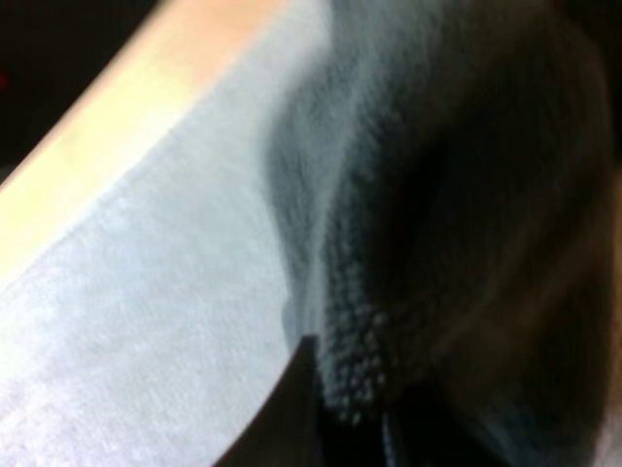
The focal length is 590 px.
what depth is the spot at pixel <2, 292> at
27.5 cm
